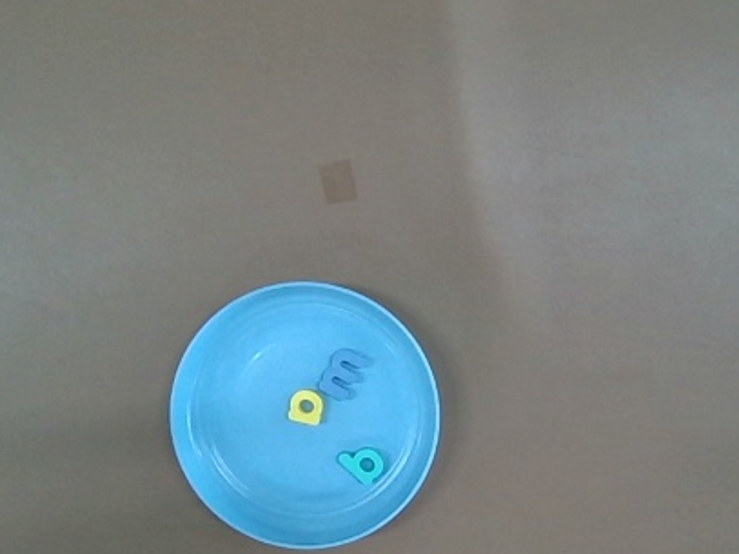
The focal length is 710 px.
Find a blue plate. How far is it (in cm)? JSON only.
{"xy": [295, 482], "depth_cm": 54.0}
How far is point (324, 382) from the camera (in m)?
0.53
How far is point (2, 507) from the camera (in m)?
0.55
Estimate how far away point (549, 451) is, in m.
0.54
